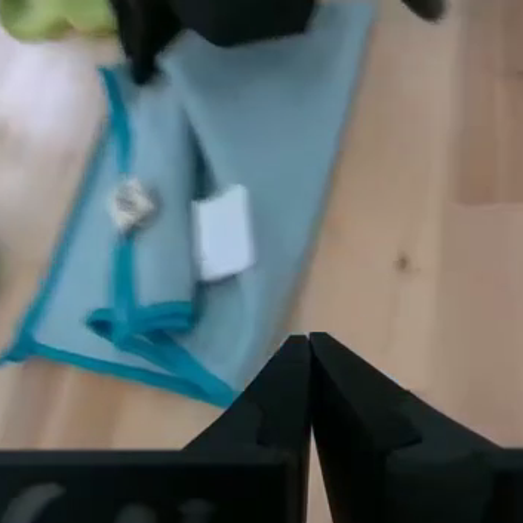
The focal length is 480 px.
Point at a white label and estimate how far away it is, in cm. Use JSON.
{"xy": [222, 234], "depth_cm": 22.2}
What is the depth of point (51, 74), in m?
0.360
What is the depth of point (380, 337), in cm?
18.6
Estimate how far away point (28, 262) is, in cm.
29.3
